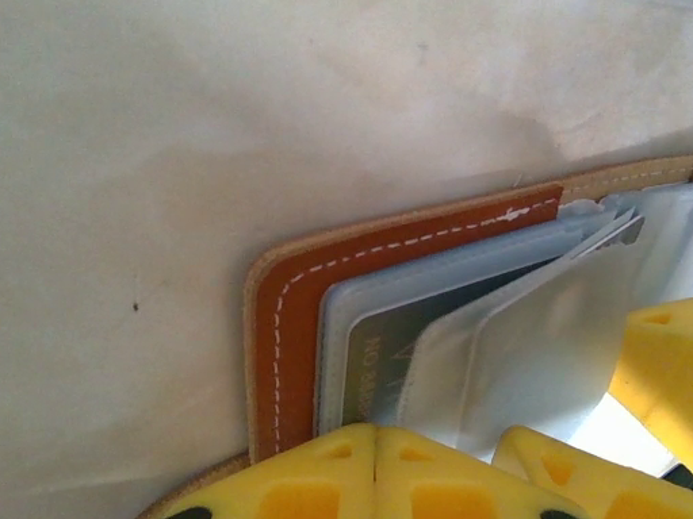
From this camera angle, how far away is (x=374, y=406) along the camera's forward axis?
0.288 feet

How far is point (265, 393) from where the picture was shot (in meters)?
0.078

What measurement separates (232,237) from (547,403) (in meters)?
0.084

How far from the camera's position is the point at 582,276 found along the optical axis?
9.9cm

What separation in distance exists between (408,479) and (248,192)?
0.141ft

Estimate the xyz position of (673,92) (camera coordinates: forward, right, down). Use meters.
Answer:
(0.101, 0.065, -0.033)

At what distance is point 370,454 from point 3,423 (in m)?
0.047

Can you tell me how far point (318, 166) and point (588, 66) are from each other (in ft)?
0.163

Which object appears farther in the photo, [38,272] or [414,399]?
[414,399]

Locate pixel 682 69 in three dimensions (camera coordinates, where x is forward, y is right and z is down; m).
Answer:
(0.099, 0.065, -0.037)

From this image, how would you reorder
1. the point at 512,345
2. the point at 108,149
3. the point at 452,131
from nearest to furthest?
the point at 108,149
the point at 452,131
the point at 512,345

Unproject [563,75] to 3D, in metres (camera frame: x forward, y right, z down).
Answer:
(0.083, 0.035, -0.029)

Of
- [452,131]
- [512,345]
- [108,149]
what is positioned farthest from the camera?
[512,345]

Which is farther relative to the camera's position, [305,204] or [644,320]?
[644,320]

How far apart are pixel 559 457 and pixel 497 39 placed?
66mm

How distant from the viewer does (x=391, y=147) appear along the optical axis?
0.073m

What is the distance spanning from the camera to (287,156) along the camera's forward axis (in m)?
0.065

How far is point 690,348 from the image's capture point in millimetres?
108

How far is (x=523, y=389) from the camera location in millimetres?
107

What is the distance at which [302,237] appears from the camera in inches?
2.86

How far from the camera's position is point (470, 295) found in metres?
0.086

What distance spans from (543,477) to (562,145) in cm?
5.6
